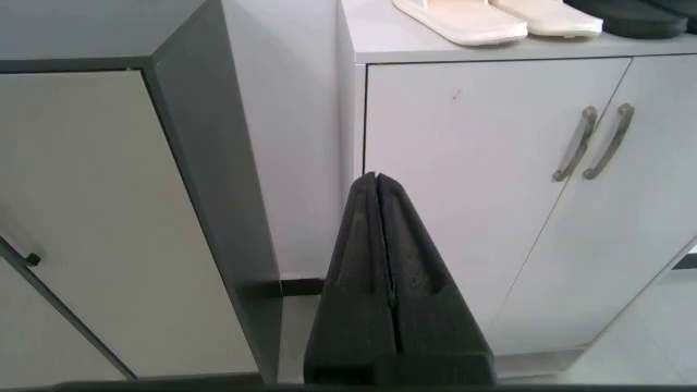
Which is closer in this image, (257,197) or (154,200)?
(154,200)

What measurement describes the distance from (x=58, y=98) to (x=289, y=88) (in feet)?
1.029

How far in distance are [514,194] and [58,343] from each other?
0.685 metres

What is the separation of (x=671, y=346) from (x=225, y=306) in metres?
1.020

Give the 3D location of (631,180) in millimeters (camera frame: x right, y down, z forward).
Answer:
(318, -25, 395)

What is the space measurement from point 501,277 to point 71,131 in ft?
1.746

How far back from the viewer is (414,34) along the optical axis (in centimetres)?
30.9

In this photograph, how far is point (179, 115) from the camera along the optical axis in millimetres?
328

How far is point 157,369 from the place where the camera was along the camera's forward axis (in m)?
0.622

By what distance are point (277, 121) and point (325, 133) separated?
82 millimetres

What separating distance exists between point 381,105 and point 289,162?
364 mm

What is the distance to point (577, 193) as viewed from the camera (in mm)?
404

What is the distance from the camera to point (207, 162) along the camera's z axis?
0.400 m

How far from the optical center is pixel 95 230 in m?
0.388

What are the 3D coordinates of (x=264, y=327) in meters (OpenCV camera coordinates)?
(-0.160, 0.238, 0.671)

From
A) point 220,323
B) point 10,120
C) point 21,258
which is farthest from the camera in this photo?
point 220,323

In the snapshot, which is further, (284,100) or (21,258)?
(284,100)

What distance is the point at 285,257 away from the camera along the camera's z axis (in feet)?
2.715

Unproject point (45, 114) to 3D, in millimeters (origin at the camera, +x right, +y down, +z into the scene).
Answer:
(-257, -74, 297)

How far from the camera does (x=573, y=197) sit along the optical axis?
407 millimetres

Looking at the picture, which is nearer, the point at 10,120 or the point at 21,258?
the point at 10,120

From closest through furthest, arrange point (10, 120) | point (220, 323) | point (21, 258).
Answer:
point (10, 120)
point (21, 258)
point (220, 323)

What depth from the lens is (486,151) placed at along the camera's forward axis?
35.3cm
